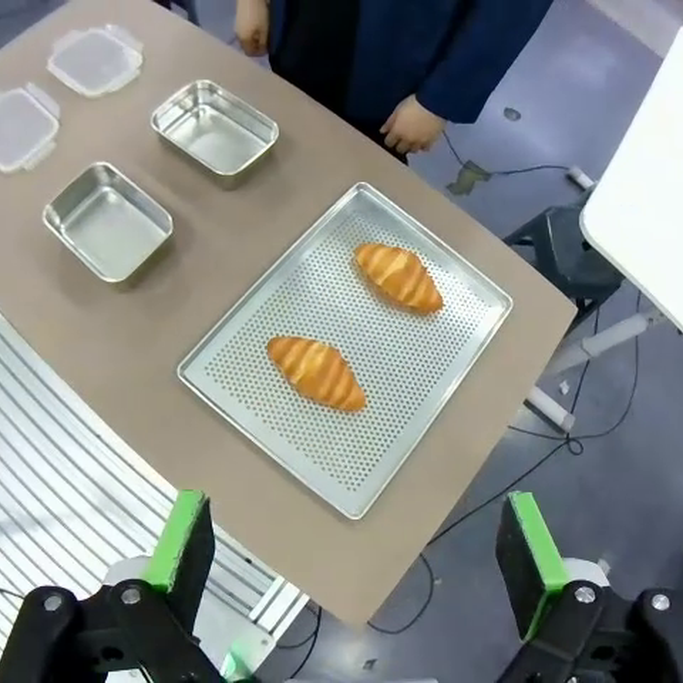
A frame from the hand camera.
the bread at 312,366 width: 6.9cm.
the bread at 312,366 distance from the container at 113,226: 36.8cm.
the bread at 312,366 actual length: 13.8cm.
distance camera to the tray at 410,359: 71.9cm.
